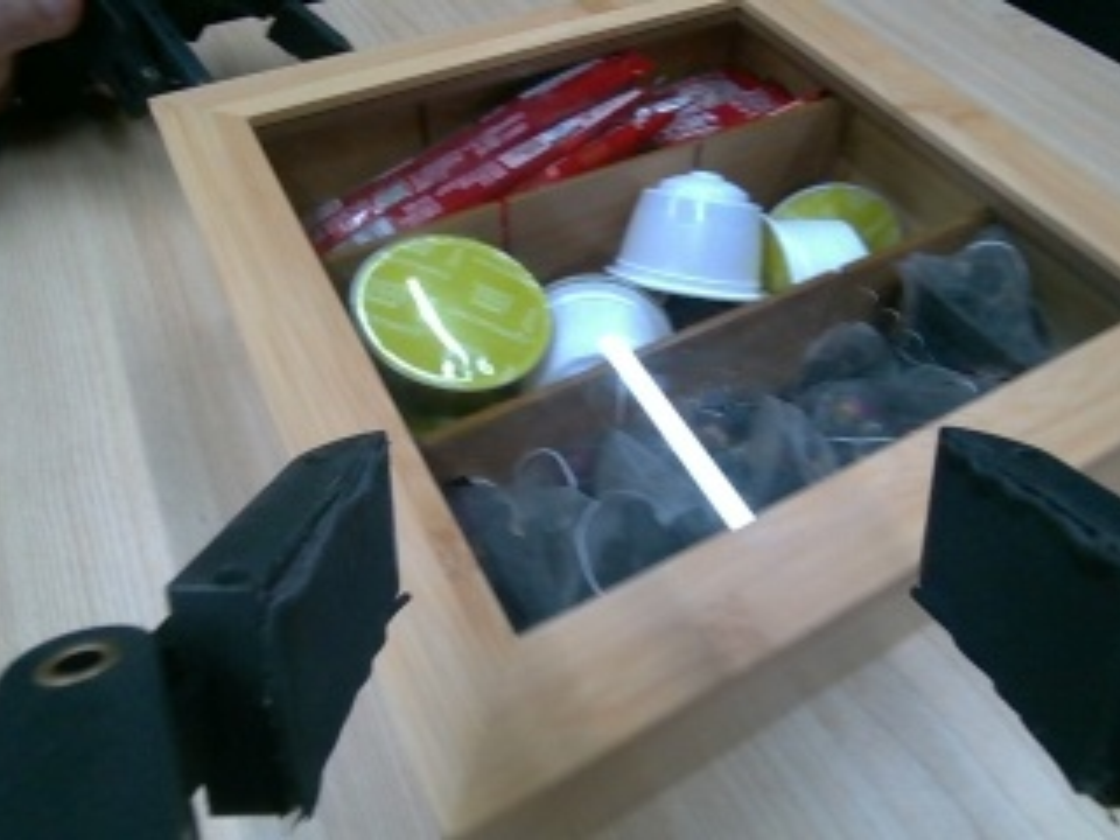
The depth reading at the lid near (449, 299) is 8.0 in.
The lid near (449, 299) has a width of 2.0 in.
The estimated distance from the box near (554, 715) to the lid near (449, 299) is 4.5 in.
